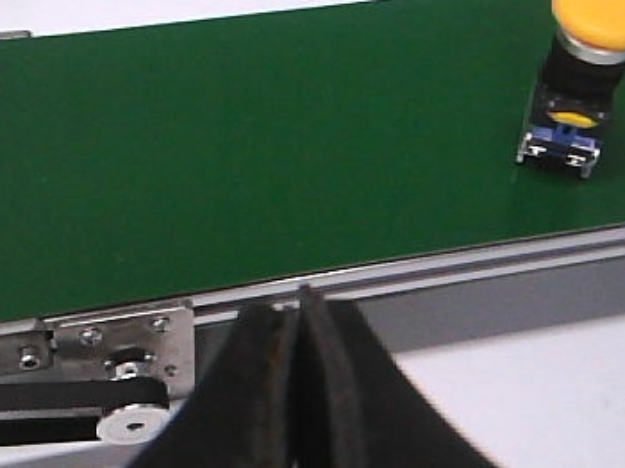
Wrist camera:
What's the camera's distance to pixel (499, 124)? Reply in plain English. The camera sees pixel (499, 124) at a depth of 37.5 centimeters.
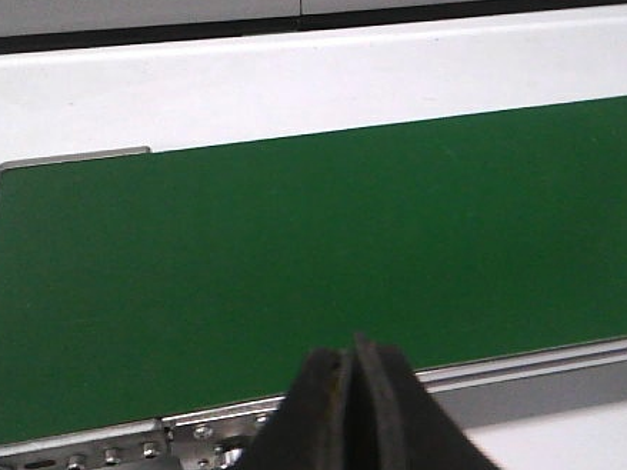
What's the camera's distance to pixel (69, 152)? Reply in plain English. The camera sees pixel (69, 152) at a depth of 46.6 centimeters.
